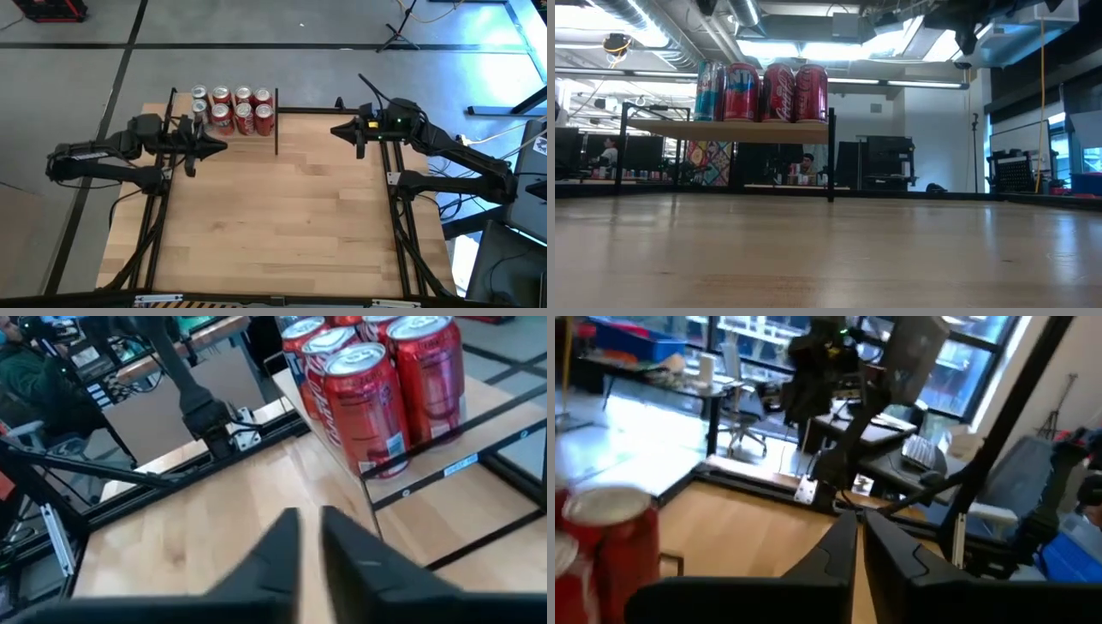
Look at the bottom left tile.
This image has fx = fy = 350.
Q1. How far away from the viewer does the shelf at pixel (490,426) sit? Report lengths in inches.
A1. 13.6 in

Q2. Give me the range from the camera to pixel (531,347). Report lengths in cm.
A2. 227.3 cm

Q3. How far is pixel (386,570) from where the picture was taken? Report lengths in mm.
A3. 67 mm

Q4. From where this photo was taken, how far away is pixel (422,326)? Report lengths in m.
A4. 0.294 m

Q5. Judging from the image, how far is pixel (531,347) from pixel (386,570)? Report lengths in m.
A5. 2.898 m

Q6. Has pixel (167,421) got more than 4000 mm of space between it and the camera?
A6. Nope

